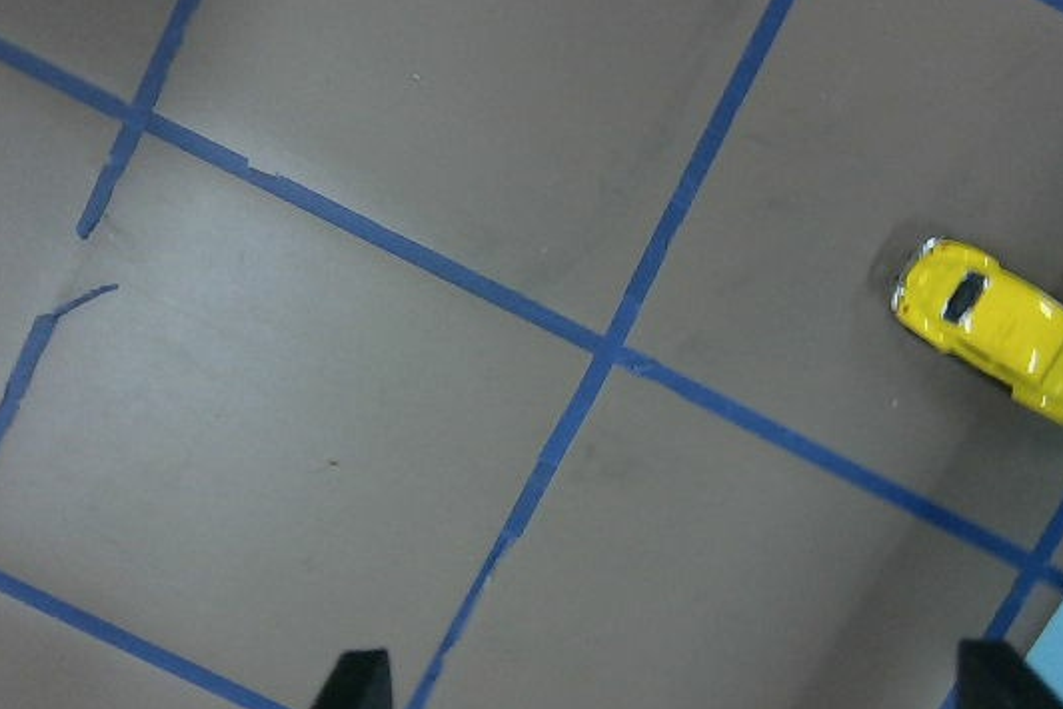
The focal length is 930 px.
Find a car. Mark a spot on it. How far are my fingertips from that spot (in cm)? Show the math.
Where the fingertips would meet: pixel (667, 664), depth ≈ 16.0 cm
Car: pixel (976, 310), depth ≈ 41.4 cm
Forward = object depth − fingertip depth = 41.4 − 16.0 = 25.4 cm
Right of the fingertips ≈ 15.6 cm
Down from the fingertips ≈ -6.6 cm
Distance = √(forward² + right² + down²) = √(25.4² + 15.6² + (-6.6)²) = 30.5 cm
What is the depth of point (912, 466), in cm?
45.7
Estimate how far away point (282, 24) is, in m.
0.432
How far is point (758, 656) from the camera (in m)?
0.467
